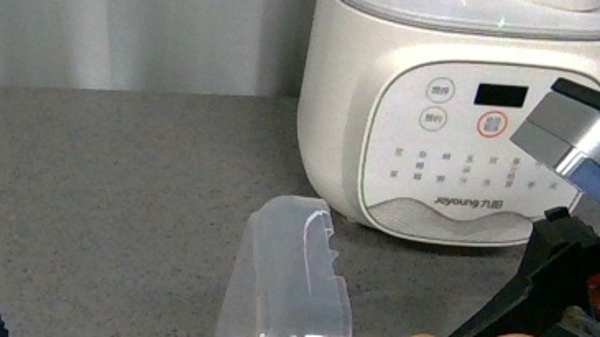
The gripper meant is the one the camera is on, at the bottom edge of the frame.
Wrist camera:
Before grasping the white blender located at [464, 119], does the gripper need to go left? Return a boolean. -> false
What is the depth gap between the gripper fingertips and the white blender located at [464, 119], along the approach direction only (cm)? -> 30.4
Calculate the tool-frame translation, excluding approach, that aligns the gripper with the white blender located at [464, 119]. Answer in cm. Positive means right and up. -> (14.8, -9.6)
